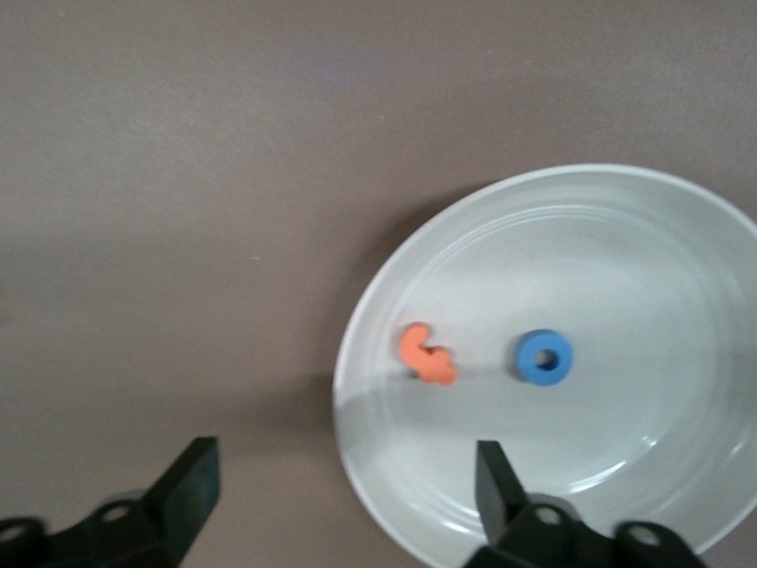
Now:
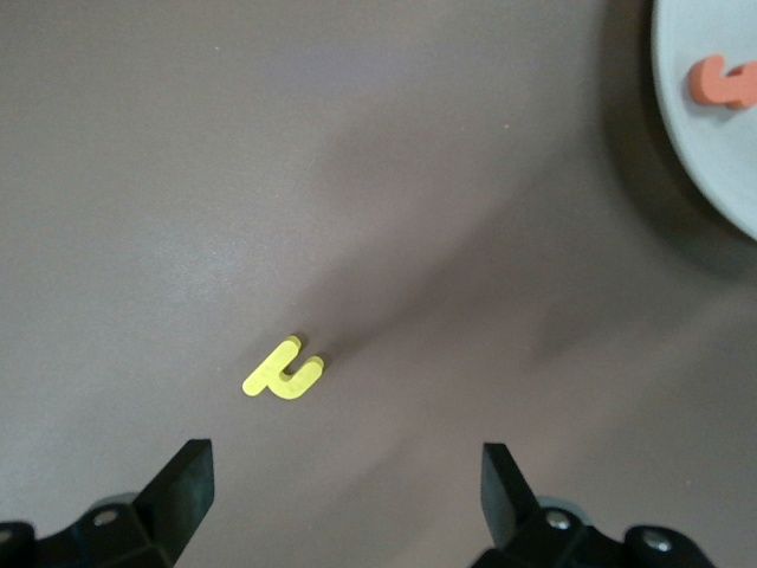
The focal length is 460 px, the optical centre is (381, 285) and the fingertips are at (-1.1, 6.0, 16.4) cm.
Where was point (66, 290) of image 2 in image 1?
out of view
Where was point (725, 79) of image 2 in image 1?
[419, 351]
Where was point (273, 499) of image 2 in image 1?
out of view
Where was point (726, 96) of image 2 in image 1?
[412, 363]
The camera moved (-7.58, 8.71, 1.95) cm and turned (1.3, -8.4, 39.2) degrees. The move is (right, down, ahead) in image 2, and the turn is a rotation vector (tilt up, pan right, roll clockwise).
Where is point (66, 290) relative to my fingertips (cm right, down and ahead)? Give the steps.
Match in image 1: out of view, so can't triangulate
Depth ≈ 20.8 cm
Right of the camera ≈ -14.4 cm
Down from the camera ≈ 0.2 cm
Offset = (right, down, depth) - fingertips = (-14.4, 0.2, 20.8) - (-1.1, 6.0, 16.4) = (-13.3, -5.8, 4.4) cm
Between the fingers? no
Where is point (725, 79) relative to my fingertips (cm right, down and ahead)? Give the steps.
Match in image 1: (419, 351)
Lens distortion: small
With the camera's turn undone = (419, 351) rotated by (-1.3, 8.4, -39.2) degrees = (521, 300)
Parallax in y = 300 - 79 = 221 px
Pixels from centre = 300 - 285 = 15 px
Depth = (focal length × move down - pixels from centre × move ahead) / parallax = (460 × 8.71 - 15 × 1.95) / 221 = (4006.6 - 29.25) / 221 = 3977.35 / 221 = 18.0 cm
Right of the camera ≈ 13.6 cm
Down from the camera ≈ -8.2 cm
Offset = (right, down, depth) - fingertips = (13.6, -8.2, 18.0) - (-1.1, 6.0, 16.4) = (14.7, -14.2, 1.6) cm
Between the fingers? no
